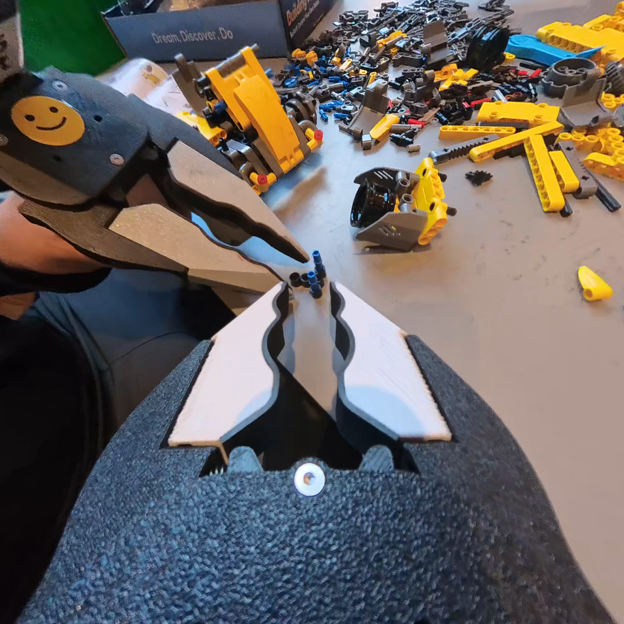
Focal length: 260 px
Please report the distance between the lens and point (1, 480). Tell me briefly.
Answer: 183 mm.
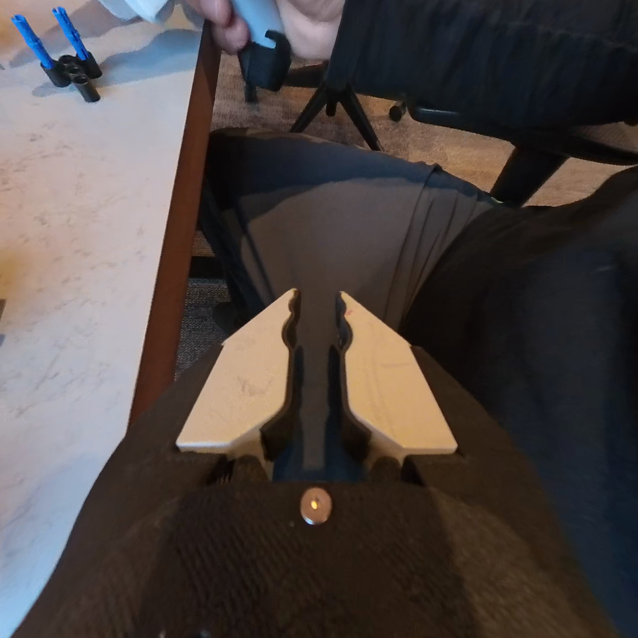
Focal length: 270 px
Please report the distance between the lens and point (525, 332). Tell me briefly.
Answer: 132 mm.
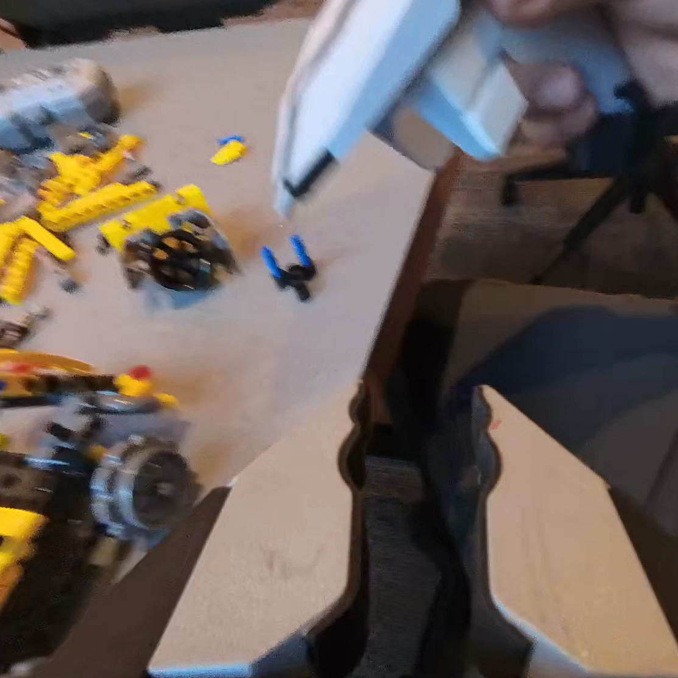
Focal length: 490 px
Please report the distance between the lens and point (395, 190). Tell me briefly.
Answer: 317 mm.
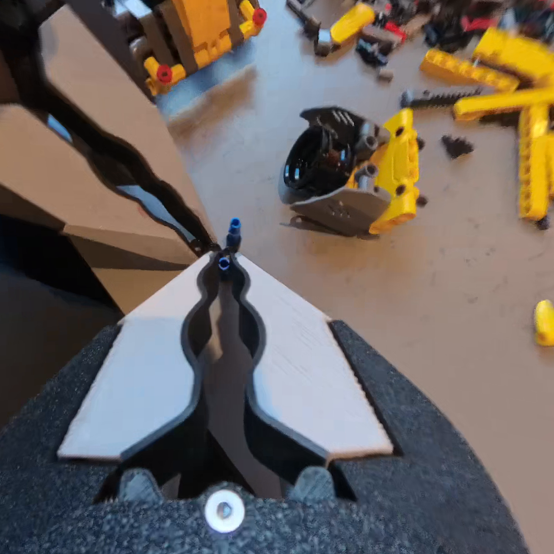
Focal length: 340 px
Please report the distance between the lens and point (195, 81). Tell me briefly.
Answer: 204 mm.
